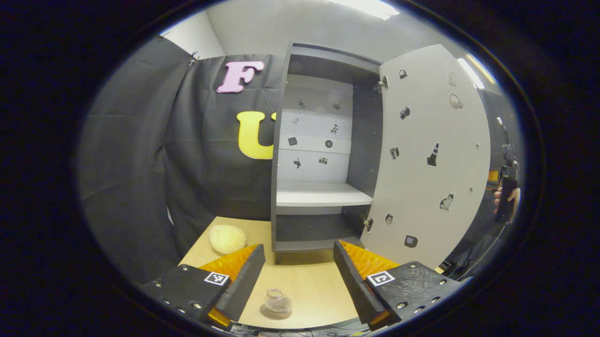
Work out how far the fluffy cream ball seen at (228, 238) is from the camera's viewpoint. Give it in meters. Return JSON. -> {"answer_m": 0.498}
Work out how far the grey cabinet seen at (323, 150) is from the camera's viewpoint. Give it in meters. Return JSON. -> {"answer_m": 0.742}
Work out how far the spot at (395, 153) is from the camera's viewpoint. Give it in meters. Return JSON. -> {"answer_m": 0.389}
